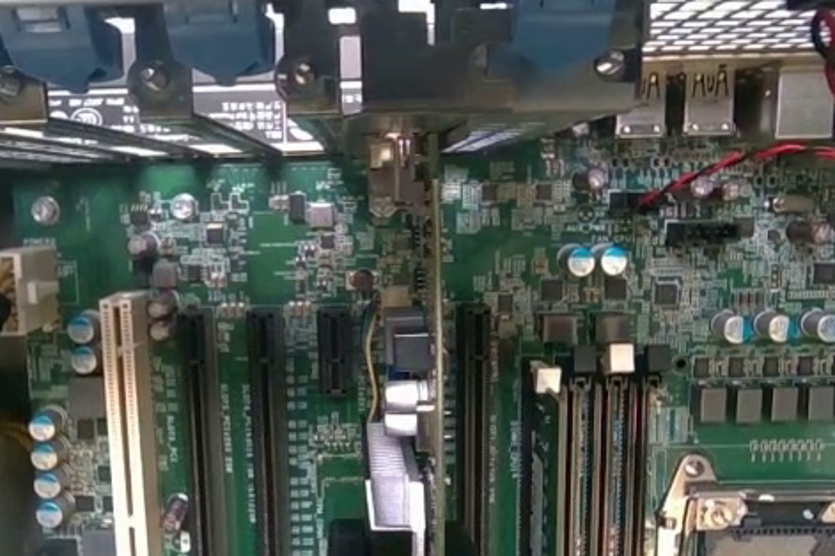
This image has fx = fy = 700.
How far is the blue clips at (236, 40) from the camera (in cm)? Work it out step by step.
Physical size ≈ 1.2 cm
Opposite edges: (170, 43), (273, 39)
Apparent size = √((273 − 170)² + (43 − 39)²) = 103 px
Distance from the camera = focal length × physical size ÷ apparent size = 700 × 1.2 ÷ 103 = 8.2 cm
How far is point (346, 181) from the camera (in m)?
0.204
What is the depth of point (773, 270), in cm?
20.3
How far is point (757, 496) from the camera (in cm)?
20.9
